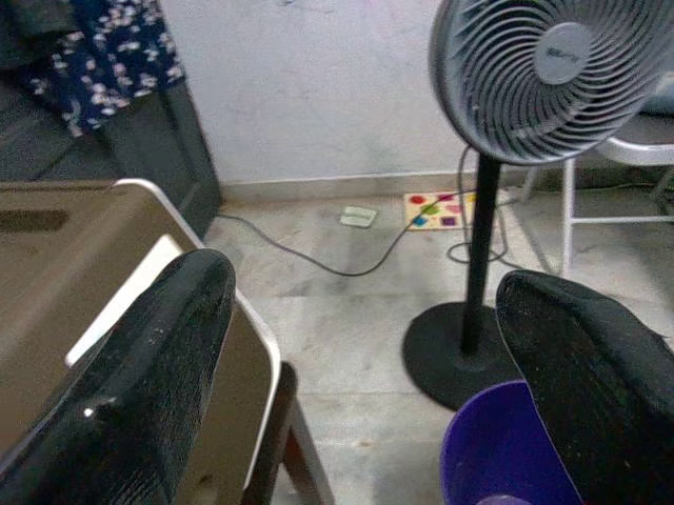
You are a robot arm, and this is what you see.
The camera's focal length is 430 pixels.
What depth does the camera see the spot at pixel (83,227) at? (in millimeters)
245 millimeters
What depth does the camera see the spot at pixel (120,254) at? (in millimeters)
245 millimeters
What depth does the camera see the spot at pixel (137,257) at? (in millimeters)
256 millimeters
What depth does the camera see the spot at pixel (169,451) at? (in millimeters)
68 millimeters
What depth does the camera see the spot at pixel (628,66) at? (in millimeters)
470 millimeters
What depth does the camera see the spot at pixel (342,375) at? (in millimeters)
944 millimeters
